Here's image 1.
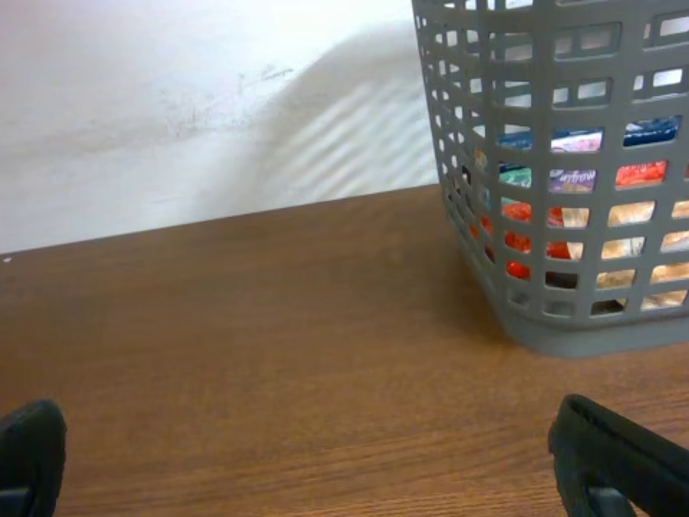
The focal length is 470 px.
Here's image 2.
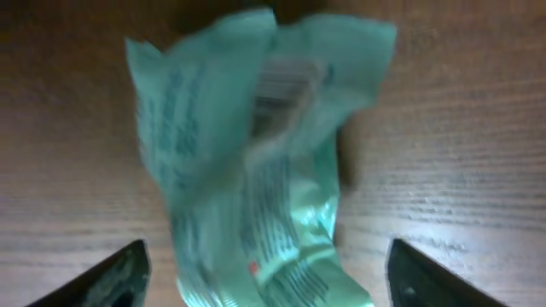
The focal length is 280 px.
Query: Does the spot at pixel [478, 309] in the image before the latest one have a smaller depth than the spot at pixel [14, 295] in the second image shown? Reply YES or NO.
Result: NO
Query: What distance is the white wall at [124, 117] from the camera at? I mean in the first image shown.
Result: 55.8 centimeters
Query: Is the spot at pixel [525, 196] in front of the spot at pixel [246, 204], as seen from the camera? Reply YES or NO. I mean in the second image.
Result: NO
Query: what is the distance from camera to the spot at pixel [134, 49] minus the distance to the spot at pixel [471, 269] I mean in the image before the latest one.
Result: 8.9 centimeters
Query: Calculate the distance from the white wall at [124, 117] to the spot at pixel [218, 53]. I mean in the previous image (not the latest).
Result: 14.2 centimeters
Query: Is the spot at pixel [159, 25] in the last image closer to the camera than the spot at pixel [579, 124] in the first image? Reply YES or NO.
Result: YES
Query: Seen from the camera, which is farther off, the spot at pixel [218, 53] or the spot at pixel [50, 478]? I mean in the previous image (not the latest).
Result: The spot at pixel [218, 53]
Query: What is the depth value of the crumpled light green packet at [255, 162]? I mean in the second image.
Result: 8.6 centimeters
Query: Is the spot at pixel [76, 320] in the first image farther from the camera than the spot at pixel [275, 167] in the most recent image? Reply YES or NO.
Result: YES
